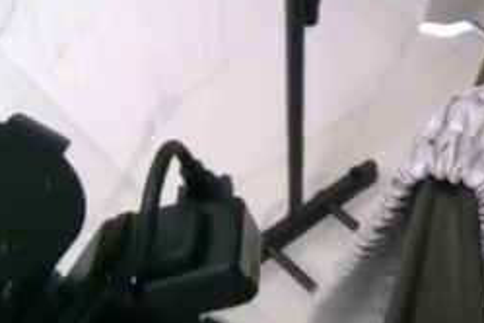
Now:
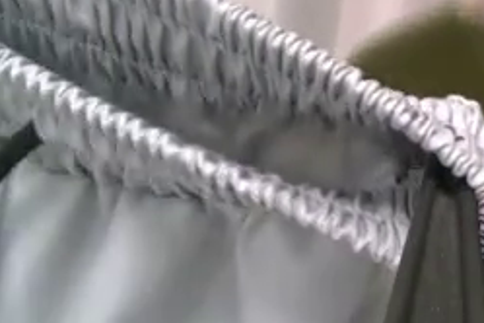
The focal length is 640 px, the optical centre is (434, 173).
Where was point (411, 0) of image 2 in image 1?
out of view
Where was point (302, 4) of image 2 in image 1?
out of view
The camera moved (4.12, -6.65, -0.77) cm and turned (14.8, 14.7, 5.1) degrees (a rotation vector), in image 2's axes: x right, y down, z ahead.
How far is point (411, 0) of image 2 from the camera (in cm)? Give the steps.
In image 1: out of view, so can't triangulate
Estimated depth ≈ 129.2 cm
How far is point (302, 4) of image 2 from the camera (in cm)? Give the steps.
In image 1: out of view, so can't triangulate
Estimated depth ≈ 137.7 cm
